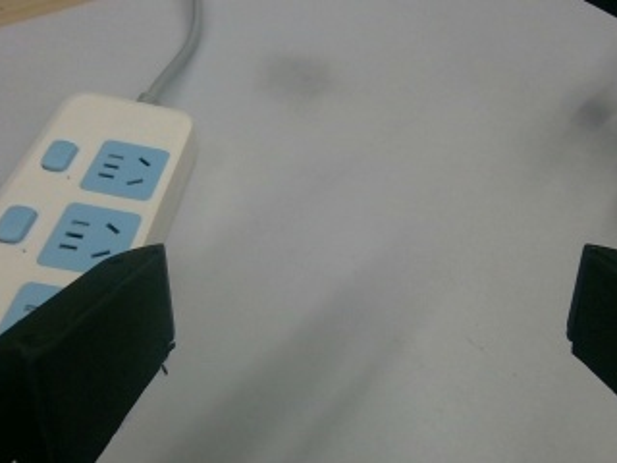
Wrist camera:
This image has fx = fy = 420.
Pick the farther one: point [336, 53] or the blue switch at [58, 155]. The farther one is point [336, 53].
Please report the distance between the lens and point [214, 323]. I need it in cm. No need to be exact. That's 21 centimeters.
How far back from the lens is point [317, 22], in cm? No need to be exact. 36 centimeters or so.
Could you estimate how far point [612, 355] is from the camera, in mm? The camera is 75 millimeters from point [612, 355].
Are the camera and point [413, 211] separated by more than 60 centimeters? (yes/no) No.
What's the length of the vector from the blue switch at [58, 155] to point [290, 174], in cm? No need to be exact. Best guess: 13 centimeters.
